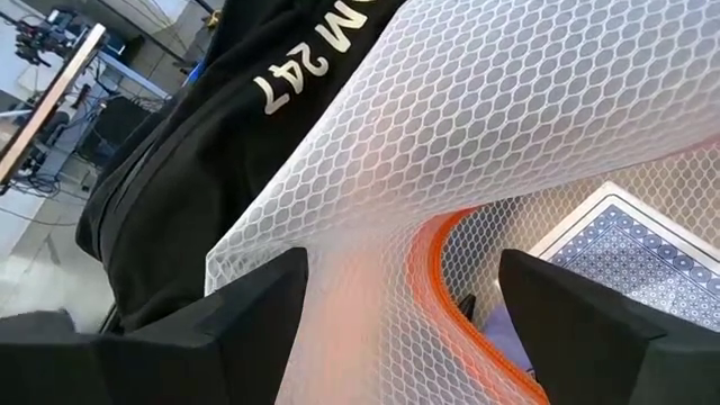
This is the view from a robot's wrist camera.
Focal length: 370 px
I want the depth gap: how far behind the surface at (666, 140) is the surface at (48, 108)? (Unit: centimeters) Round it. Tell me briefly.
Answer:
220 cm behind.
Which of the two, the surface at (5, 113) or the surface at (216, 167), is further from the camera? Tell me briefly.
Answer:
The surface at (5, 113) is the farther one.
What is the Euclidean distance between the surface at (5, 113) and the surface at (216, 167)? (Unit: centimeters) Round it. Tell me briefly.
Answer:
Around 294 cm.
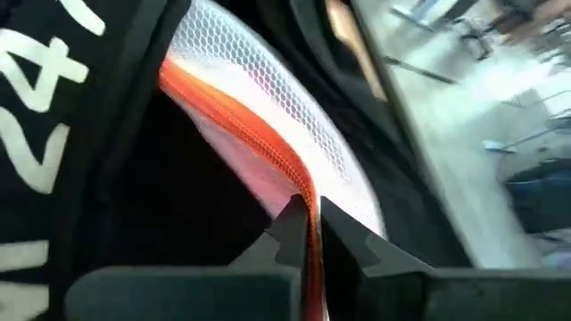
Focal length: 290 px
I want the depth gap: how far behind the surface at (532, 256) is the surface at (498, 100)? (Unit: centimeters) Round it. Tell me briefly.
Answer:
115 cm behind.
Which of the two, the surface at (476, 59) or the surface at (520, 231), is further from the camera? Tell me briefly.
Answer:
The surface at (476, 59) is the farther one.
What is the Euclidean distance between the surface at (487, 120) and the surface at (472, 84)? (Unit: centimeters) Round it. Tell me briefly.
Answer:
Around 49 cm.
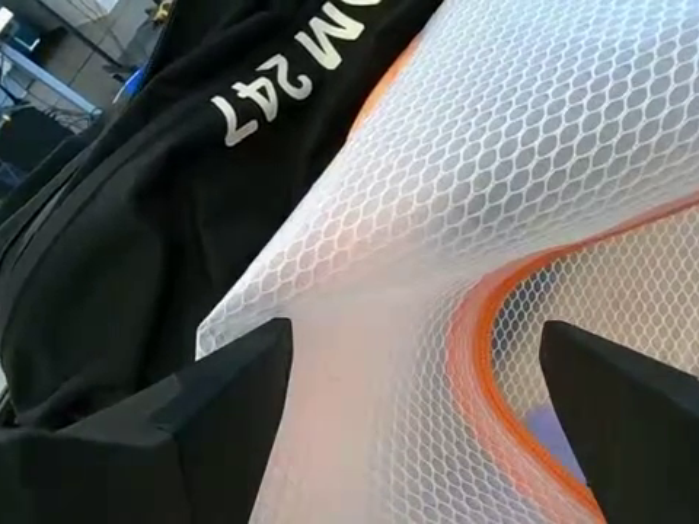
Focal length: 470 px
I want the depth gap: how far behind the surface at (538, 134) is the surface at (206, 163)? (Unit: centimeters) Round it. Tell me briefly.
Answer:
14 cm behind.
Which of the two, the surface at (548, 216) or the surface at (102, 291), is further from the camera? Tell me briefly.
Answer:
The surface at (102, 291) is the farther one.
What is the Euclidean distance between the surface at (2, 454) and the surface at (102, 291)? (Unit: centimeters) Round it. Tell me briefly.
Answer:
Around 19 cm.
